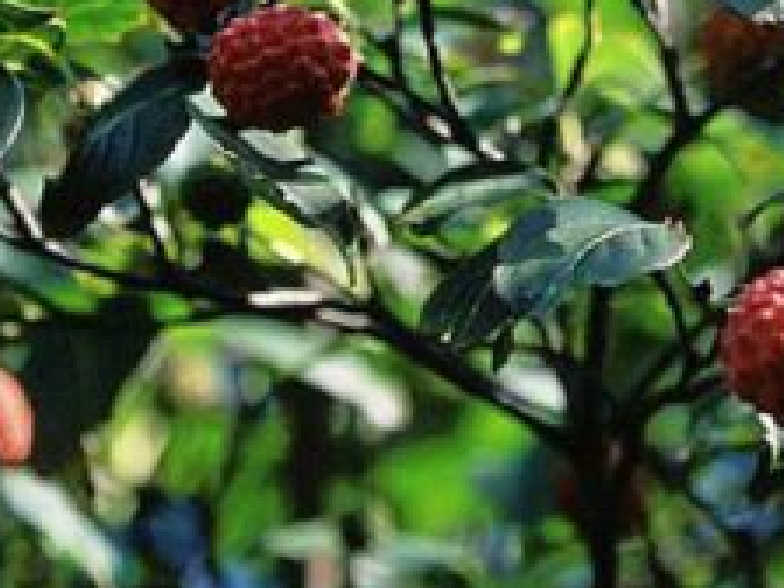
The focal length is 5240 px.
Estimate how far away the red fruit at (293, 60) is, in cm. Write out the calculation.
Edges: (207, 66), (360, 66)
True span ≈ 2.3 cm
Span in pixels = 360 - 207 = 153 px
Depth = focal length · true span / span in pixels = 5240 · 2.3 / 153 = 78.8 cm
